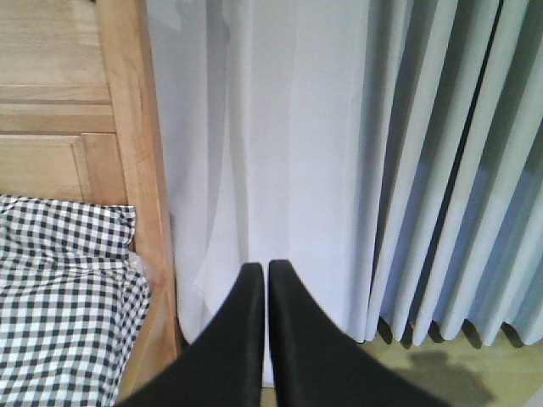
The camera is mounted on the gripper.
<question>Tell me: the point at column 215, row 28 or the point at column 327, row 262, which is nearer the camera?</question>
<answer>point at column 215, row 28</answer>
<question>Camera distance of the point at column 464, row 303 in m? A rough figure will do. Leave out the unit.</question>
<answer>1.20</answer>
<question>Distance from camera to the point at column 254, row 348: does it exceed 0.1 m? (yes/no)</question>
<answer>no</answer>
<question>So how far away from us is the point at column 494, row 175 in this picture in m? A rough figure will do. Leave out the unit.</question>
<answer>1.02</answer>
<question>Where along the depth axis is the point at column 17, row 309, counting from the camera in m? A rough figure will do. Leave out the unit.</question>
<answer>0.64</answer>
<question>Give the depth of the point at column 281, row 27 relative to the camera. [m] A rough figure will do. Leave out the unit.</question>
<answer>0.78</answer>
